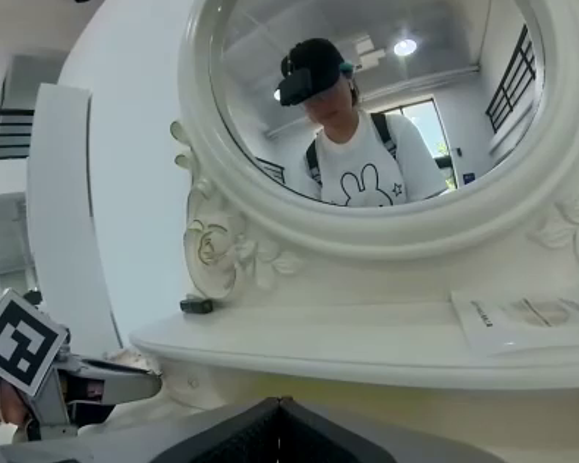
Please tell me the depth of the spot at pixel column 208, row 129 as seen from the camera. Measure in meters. Estimated at 0.305 meters.
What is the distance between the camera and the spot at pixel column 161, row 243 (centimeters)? It's 45.7 centimeters away.
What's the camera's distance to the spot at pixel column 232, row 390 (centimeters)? It's about 19.2 centimeters away.
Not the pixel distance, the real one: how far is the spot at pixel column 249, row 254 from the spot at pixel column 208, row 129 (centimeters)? They're about 18.9 centimeters apart.
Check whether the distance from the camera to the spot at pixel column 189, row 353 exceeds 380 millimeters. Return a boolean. False
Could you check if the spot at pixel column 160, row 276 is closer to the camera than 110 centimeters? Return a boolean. True
